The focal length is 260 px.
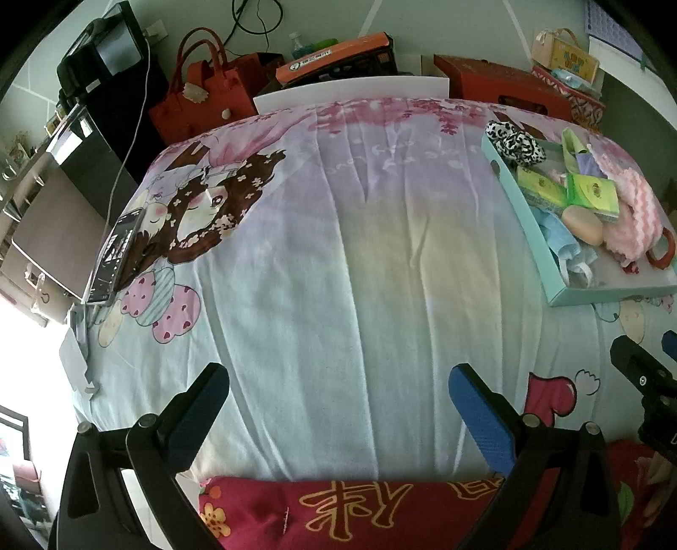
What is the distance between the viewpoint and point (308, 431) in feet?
0.506

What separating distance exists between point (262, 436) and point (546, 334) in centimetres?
22.5

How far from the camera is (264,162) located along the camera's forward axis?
318 millimetres

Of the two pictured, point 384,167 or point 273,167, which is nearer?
point 384,167

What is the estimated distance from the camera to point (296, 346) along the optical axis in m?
0.185

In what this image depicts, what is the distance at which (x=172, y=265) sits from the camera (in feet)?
0.837

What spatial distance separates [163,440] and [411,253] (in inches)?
8.01

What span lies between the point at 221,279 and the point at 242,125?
1.251 ft

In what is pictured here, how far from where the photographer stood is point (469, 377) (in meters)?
0.090

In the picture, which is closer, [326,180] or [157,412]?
[157,412]

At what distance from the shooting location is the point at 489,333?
0.164 meters

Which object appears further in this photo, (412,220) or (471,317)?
(412,220)

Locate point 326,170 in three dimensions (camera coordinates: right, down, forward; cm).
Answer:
(-1.2, -14.1, 28.1)

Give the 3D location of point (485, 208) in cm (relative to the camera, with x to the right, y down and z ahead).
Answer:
(14.6, -8.1, 21.9)

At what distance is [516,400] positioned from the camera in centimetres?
13.7

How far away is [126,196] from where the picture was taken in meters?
0.504

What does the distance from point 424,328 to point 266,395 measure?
122mm

